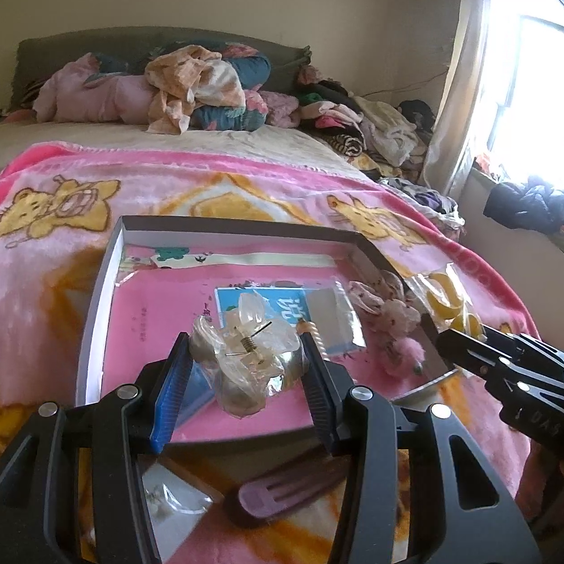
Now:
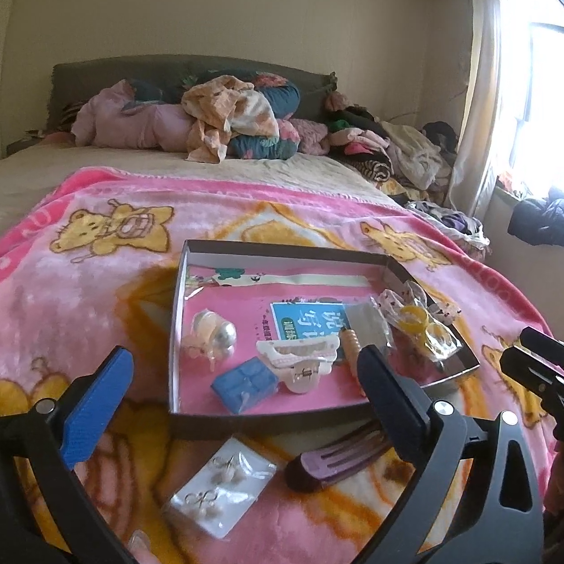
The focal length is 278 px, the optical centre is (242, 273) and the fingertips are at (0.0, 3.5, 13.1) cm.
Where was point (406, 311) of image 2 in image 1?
[378, 298]
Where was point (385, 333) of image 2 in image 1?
[351, 324]
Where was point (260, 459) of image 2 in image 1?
[191, 490]
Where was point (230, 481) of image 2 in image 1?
[154, 515]
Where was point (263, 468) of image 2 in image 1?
[195, 502]
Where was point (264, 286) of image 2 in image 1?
[210, 267]
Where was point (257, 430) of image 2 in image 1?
[189, 452]
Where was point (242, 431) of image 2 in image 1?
[168, 455]
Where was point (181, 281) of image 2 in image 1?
[111, 263]
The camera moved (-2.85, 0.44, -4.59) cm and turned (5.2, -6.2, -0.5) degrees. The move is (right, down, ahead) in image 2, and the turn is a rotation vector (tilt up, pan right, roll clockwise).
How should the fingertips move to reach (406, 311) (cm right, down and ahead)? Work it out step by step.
Match in image 1: (378, 298)
Lens distortion: too large to triangulate
Depth by eye ≈ 25.8 cm
Right of the camera ≈ 17.6 cm
Down from the camera ≈ 4.1 cm
From the fingertips = (right, down, depth) - fingertips = (17.6, 4.1, 25.8) - (0.0, 3.5, 13.1) = (17.6, 0.6, 12.7) cm
Would the fingertips close on that exact spot? no
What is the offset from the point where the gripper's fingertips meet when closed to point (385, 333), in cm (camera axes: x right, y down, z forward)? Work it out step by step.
Match in image 1: (351, 324)
Lens distortion: too large to triangulate
Depth by eye ≈ 25.4 cm
Right of the camera ≈ 14.7 cm
Down from the camera ≈ 6.2 cm
From the fingertips = (right, down, depth) - fingertips = (14.7, 6.2, 25.4) - (0.0, 3.5, 13.1) = (14.7, 2.7, 12.3) cm
Would the fingertips close on that exact spot? no
